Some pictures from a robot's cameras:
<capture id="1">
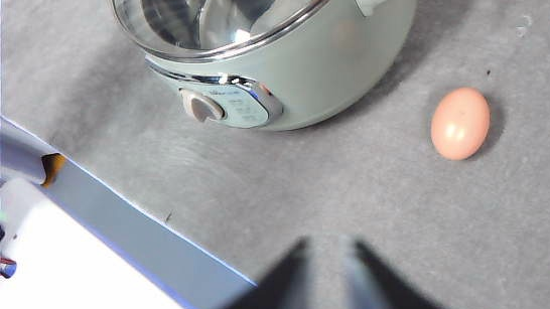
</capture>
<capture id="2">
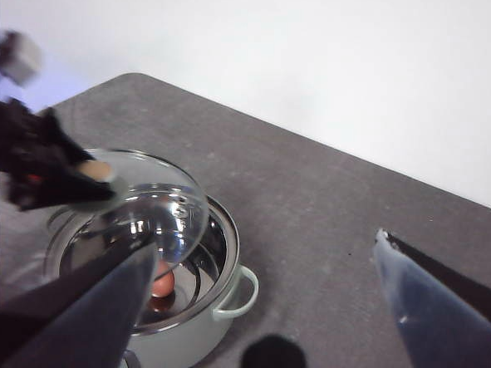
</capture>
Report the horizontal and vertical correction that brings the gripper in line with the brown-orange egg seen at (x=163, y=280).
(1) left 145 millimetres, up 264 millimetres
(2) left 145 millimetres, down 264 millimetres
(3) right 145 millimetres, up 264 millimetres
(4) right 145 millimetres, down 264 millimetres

2

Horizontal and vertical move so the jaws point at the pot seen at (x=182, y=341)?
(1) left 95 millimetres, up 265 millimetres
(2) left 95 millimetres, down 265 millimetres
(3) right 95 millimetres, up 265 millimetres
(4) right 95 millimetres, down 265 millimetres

2

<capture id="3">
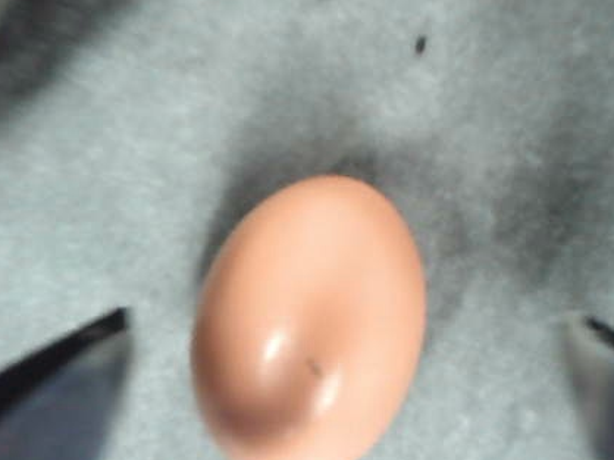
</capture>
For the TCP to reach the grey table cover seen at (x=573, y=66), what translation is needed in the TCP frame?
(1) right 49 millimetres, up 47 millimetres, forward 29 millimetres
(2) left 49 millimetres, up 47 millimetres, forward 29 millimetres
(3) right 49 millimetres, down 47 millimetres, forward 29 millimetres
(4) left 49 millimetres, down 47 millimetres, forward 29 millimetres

1

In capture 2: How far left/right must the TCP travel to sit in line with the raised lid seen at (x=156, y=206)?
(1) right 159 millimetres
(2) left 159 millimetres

2

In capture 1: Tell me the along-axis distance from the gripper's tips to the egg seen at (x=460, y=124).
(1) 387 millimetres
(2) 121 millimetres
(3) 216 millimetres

3

